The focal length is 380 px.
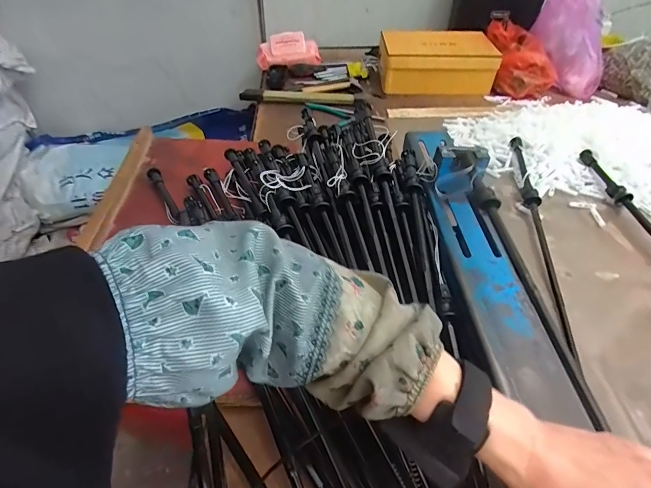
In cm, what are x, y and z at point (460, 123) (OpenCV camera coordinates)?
(31.1, -27.8, 87.2)

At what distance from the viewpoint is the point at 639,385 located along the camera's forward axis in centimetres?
44.6

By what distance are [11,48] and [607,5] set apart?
1.72m

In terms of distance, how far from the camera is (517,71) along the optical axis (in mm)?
942

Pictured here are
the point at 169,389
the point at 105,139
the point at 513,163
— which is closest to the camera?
the point at 169,389

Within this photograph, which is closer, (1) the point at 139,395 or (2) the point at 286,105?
(1) the point at 139,395

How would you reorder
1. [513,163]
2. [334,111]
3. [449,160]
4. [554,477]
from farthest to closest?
[334,111], [513,163], [449,160], [554,477]

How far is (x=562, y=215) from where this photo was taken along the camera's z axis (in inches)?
26.03

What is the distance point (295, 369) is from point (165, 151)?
0.63 m

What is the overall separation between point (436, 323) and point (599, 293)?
17.23 inches

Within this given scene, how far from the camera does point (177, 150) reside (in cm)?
74.2

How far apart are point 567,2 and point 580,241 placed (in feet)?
2.03

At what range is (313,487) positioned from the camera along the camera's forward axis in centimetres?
36.6

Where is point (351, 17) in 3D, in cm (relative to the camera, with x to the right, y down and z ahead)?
(8.2, -71.1, 118.6)

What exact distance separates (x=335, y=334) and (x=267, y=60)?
99.4 centimetres

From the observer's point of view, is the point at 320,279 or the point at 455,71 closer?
the point at 320,279

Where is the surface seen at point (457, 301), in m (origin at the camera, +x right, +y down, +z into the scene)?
(0.156, 0.068, 0.448)

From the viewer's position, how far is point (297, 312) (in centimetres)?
23.5

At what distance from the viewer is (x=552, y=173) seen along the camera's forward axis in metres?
0.73

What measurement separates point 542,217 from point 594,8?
659mm

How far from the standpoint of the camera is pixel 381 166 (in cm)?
56.5

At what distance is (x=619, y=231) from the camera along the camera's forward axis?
63.5cm
